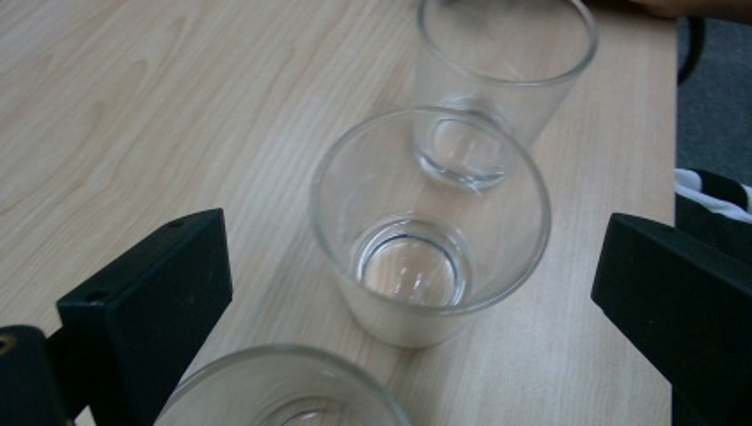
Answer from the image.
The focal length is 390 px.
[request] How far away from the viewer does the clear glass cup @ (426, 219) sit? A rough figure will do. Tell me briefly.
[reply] The clear glass cup @ (426, 219) has a depth from the camera of 20 centimetres.
